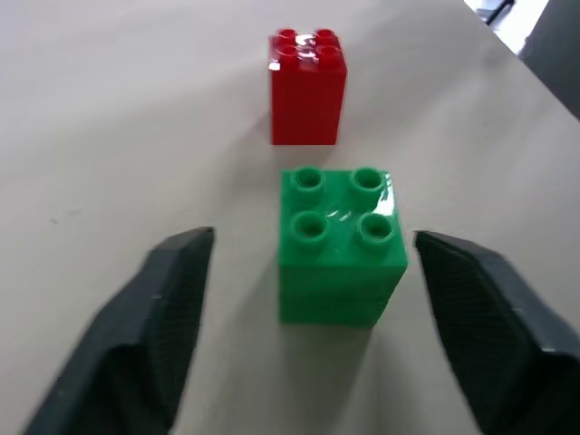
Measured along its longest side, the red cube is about 1.9 inches.
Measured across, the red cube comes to 1.2 inches.
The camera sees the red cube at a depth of 5.8 inches.
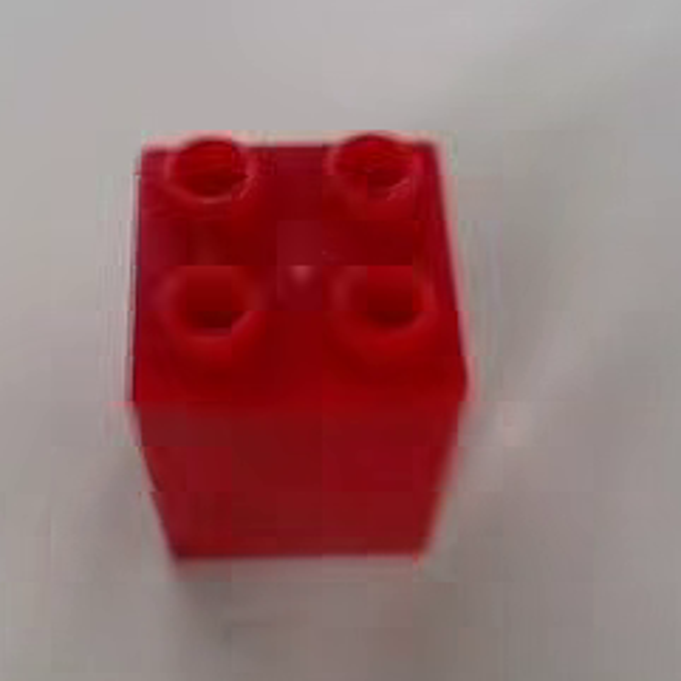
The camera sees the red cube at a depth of 4.4 inches.
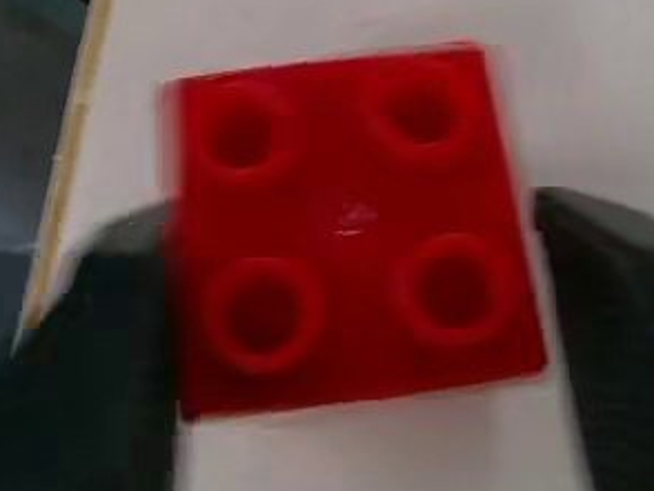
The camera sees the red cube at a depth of 3.5 inches.
